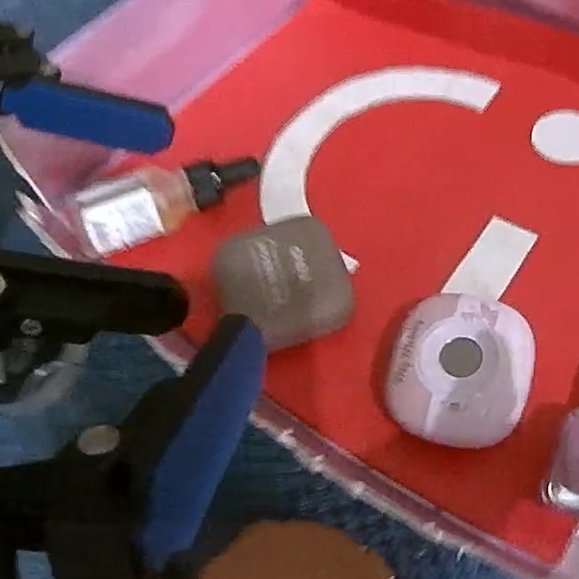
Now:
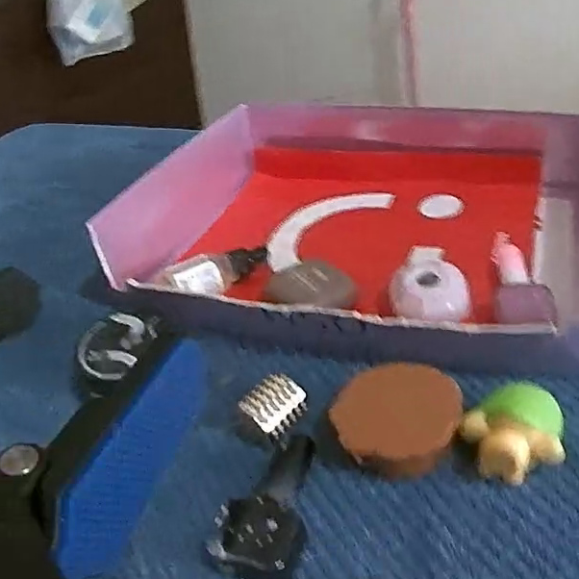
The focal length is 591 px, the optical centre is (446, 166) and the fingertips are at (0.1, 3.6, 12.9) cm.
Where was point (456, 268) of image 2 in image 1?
[526, 325]
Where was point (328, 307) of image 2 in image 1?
[281, 351]
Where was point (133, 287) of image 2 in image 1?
[36, 209]
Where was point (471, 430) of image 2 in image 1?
out of view
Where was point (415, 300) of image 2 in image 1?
[421, 396]
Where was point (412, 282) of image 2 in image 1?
[431, 354]
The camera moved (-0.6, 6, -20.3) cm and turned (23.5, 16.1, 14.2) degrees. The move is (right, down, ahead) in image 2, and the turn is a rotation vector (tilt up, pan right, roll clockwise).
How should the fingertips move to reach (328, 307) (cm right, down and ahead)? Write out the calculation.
Same point in image 1: (281, 351)
Lens distortion: large, but it has little effect on this depth
With the camera's turn undone = (281, 351) rotated by (-23.5, -16.1, -14.2) degrees = (110, 819)
Parallax in y = 819 - 307 = 512 px
Pixels from centre = 819 - 166 = 653 px
Depth = (focal length * move down - pixels from centre * move ahead) / parallax = (591 * 6 - 653 * (-20.3)) / 512 = (3546 - (-13255.9)) / 512 = 16801.9 / 512 = 32.8 cm
Right of the camera ≈ -6.8 cm
Down from the camera ≈ 8.1 cm
Offset = (right, down, depth) - fingertips = (-6.8, 8.1, 32.8) - (0.1, 3.6, 12.9) = (-6.9, 4.5, 19.9) cm
Between the fingers? no
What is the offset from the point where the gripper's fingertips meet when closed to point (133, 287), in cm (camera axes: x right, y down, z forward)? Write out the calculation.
Same point in image 1: (36, 209)
Lens distortion: too large to triangulate
Depth ≈ 31.3 cm
Right of the camera ≈ -18.7 cm
Down from the camera ≈ 7.2 cm
Offset = (right, down, depth) - fingertips = (-18.7, 7.2, 31.3) - (0.1, 3.6, 12.9) = (-18.8, 3.6, 18.4) cm
Between the fingers? no
